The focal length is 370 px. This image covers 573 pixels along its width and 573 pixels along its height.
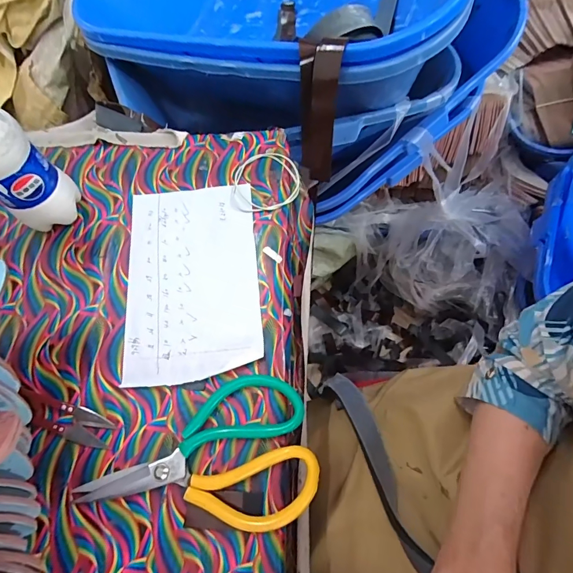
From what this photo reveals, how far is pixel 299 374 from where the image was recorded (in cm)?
40.1

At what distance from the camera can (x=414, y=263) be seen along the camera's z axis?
931mm

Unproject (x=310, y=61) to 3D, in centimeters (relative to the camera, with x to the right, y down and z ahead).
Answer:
(2.7, -25.2, 41.1)

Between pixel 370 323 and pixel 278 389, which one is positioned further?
pixel 370 323

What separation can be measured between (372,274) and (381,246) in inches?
3.93

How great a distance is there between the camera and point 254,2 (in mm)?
730

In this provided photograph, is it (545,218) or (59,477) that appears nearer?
(59,477)

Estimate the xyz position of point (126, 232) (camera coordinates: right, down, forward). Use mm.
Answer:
(-165, -57, 387)

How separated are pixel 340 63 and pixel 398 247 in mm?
596

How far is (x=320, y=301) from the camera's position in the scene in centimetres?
105.1

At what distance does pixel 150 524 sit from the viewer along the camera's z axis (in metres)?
0.296

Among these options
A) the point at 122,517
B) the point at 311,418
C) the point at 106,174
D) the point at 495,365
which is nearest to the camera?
the point at 122,517

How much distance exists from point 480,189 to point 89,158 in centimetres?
86.1

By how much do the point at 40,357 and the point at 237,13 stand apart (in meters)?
0.729

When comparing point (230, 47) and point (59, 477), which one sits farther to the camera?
point (230, 47)

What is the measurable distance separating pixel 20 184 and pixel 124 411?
214 mm

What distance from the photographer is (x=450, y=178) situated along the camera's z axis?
2.665ft

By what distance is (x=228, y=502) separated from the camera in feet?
0.973

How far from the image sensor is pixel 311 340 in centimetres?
101.4

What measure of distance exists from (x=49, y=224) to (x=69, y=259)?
1.59 inches

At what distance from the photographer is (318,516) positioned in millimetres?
416

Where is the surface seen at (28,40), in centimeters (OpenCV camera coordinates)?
(-47.8, -45.5, 68.6)

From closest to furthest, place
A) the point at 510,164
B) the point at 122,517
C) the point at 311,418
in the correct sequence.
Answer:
the point at 122,517, the point at 311,418, the point at 510,164
